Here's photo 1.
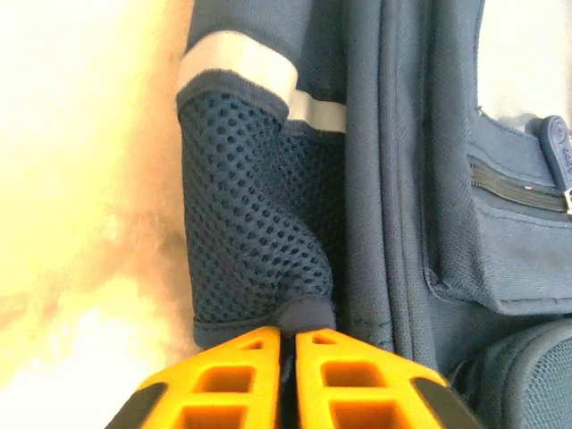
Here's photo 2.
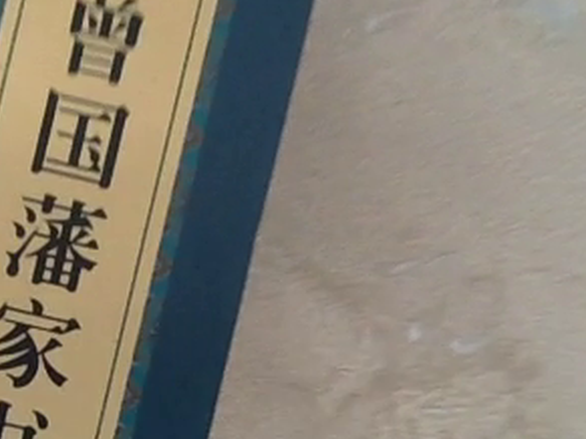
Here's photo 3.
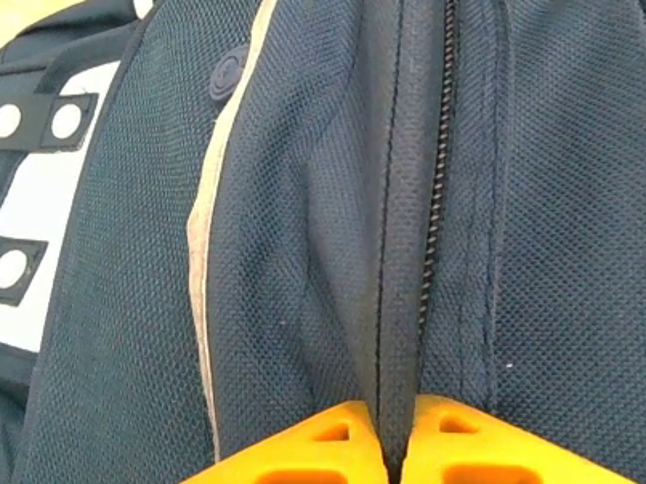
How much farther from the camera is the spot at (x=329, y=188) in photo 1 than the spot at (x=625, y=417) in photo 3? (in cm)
2.1 centimeters
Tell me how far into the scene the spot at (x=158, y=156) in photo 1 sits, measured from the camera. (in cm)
11.7 centimeters
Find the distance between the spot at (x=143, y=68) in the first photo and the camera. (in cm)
11.4 centimeters
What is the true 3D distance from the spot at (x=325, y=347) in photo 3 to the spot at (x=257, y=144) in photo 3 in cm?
4.2 centimeters
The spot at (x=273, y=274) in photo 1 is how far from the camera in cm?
9.3 centimeters
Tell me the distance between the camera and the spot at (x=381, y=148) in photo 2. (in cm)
14.2 centimeters
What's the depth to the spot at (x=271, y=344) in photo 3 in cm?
11.7 centimeters
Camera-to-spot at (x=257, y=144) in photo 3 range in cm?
12.5 centimeters
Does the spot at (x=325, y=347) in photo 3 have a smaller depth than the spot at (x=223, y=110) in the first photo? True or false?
false
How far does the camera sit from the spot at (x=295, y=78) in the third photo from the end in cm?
10.8 centimeters
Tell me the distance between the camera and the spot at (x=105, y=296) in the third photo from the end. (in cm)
11.0 centimeters
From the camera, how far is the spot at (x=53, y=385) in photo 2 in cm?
11.1 centimeters
